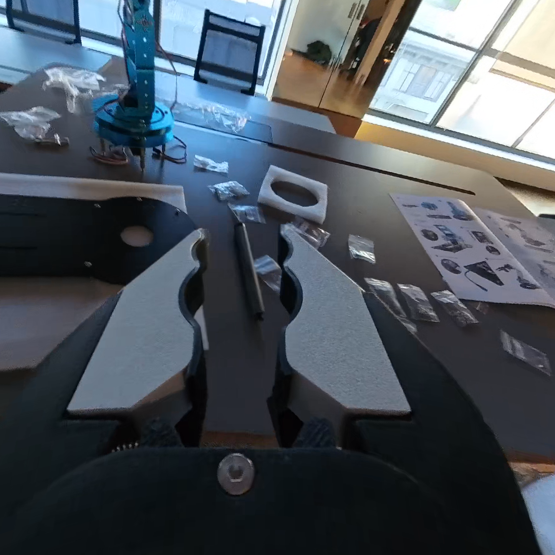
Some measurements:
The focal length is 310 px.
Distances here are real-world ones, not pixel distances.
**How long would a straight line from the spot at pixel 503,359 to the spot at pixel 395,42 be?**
3.155m

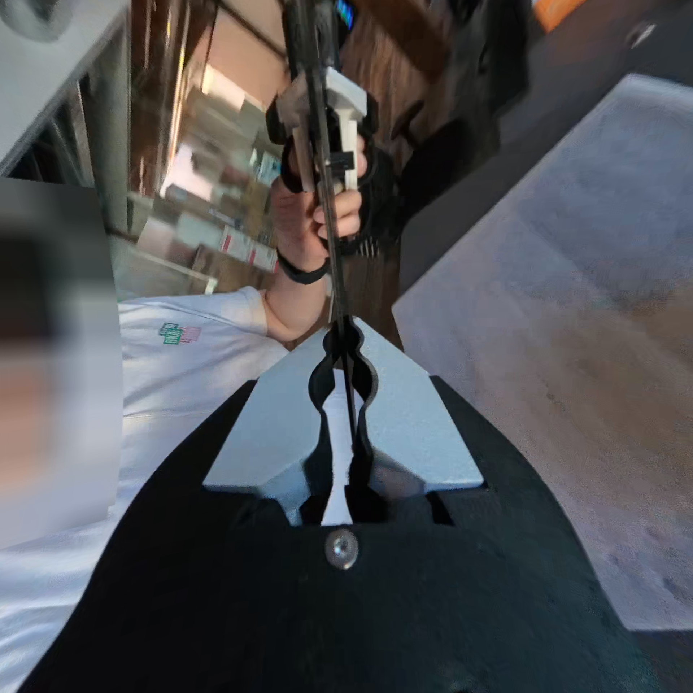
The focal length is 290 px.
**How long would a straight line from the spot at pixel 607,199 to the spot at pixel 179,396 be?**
0.416m

